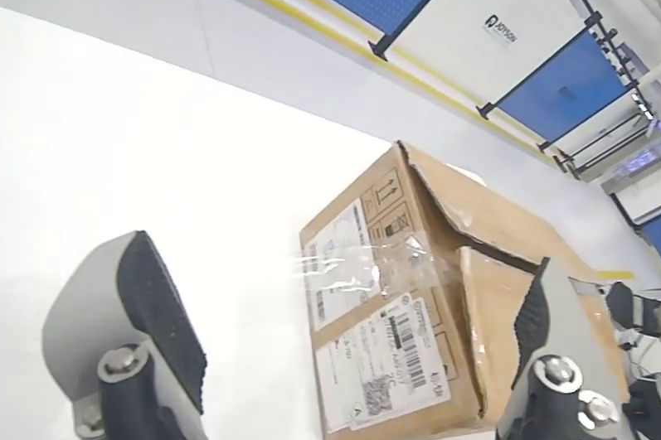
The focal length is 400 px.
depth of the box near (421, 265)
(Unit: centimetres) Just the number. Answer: 30.2
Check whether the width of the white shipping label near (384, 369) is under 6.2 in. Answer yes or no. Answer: Yes
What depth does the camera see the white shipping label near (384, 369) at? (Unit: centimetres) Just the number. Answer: 30.5
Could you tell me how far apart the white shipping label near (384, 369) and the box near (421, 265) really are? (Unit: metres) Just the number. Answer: 0.085
